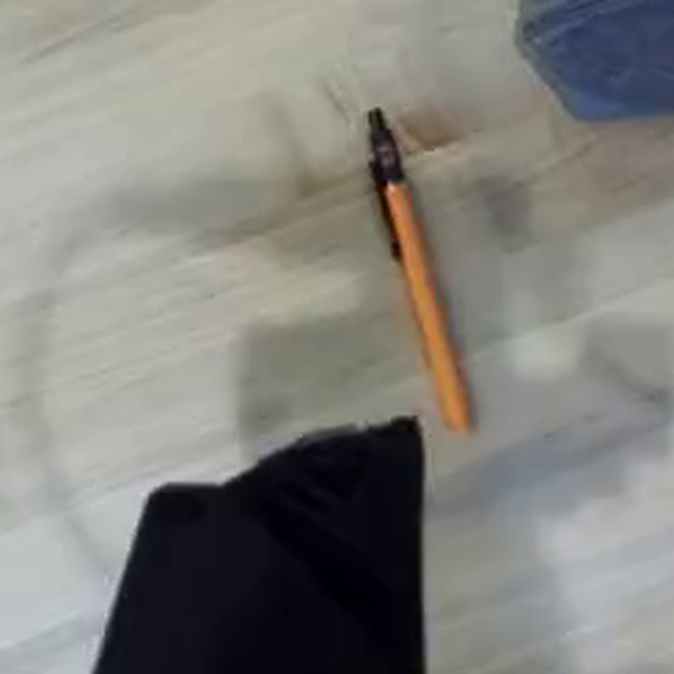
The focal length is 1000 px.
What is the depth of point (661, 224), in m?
0.458
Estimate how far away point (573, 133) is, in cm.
44.9
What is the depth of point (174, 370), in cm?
43.7
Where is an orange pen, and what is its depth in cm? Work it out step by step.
Position in the image: (389, 163)
Opposite edges: (371, 114), (461, 429)
Apparent span = sqrt((461 - 371)^2 + (429 - 114)^2) = 328 px
Real span ≈ 14.3 cm
Distance = focal length * real span / apparent span = 1000 * 14.3 / 328 = 43.6 cm
